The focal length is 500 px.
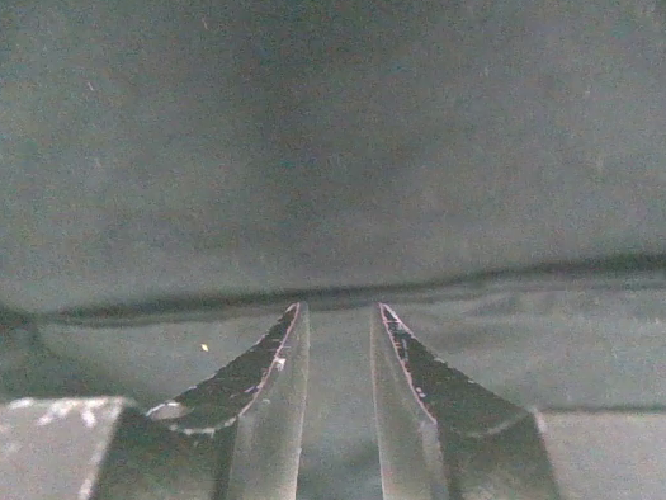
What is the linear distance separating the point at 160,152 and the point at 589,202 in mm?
135

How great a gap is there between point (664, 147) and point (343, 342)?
0.12 metres

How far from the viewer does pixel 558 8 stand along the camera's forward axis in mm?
126

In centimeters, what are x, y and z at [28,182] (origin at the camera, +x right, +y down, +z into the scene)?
(-9.8, -2.2, 16.0)

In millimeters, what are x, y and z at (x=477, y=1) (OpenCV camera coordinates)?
(37, -64, 126)

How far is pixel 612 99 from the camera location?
5.43 inches

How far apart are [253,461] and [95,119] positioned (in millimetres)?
125

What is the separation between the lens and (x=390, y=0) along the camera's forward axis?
127 mm

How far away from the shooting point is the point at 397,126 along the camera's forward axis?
14.5cm

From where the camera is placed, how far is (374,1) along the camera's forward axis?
0.13 m

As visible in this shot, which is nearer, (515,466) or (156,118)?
(515,466)

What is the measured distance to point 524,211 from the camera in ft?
0.52

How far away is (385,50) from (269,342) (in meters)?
0.08

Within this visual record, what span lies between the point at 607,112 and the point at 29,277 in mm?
200

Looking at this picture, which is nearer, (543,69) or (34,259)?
(543,69)

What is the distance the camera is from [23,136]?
152 mm

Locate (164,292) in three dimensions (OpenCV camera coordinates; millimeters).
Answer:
(-61, 16, 181)

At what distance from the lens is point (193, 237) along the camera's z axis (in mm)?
169

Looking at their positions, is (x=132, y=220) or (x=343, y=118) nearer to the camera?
(x=343, y=118)

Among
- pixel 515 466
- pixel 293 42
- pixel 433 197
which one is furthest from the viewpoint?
pixel 433 197

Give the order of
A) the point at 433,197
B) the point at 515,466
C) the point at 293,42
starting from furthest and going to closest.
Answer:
1. the point at 433,197
2. the point at 293,42
3. the point at 515,466

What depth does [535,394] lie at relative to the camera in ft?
0.64
